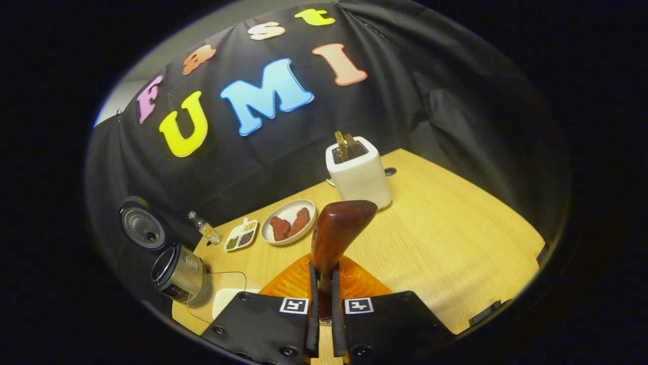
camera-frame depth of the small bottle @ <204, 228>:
54 cm
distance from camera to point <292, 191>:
78 cm
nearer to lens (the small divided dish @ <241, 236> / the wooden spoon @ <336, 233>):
The wooden spoon
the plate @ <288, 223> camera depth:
49 cm
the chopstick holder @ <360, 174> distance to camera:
33 cm
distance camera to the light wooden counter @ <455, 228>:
23 cm
